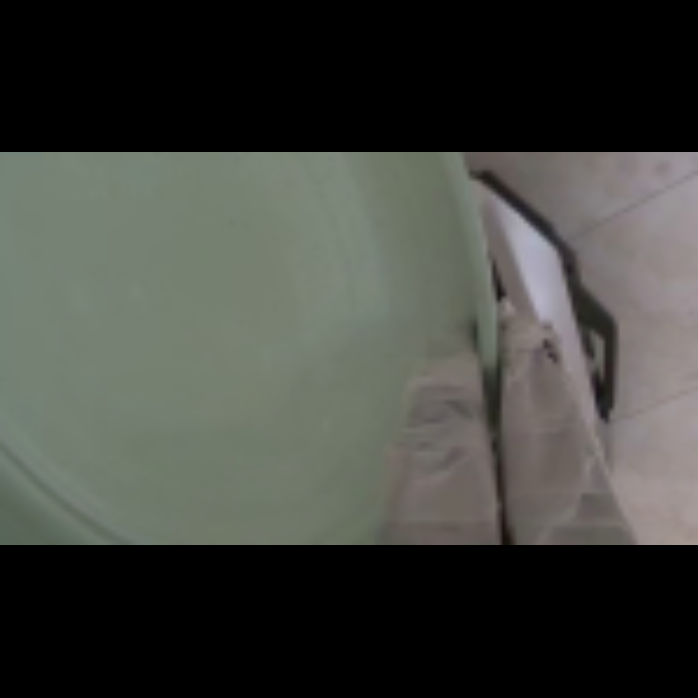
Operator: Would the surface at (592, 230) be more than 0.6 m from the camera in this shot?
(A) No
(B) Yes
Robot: B
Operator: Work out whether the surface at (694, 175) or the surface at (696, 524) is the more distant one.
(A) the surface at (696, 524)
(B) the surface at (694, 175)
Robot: A
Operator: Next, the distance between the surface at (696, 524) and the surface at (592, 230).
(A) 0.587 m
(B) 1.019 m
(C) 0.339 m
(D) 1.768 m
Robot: A
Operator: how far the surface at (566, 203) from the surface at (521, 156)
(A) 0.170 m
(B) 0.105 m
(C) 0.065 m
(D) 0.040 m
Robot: B
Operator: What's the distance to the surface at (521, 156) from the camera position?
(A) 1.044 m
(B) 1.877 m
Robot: A
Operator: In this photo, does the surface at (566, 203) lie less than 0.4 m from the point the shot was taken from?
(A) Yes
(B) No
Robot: B
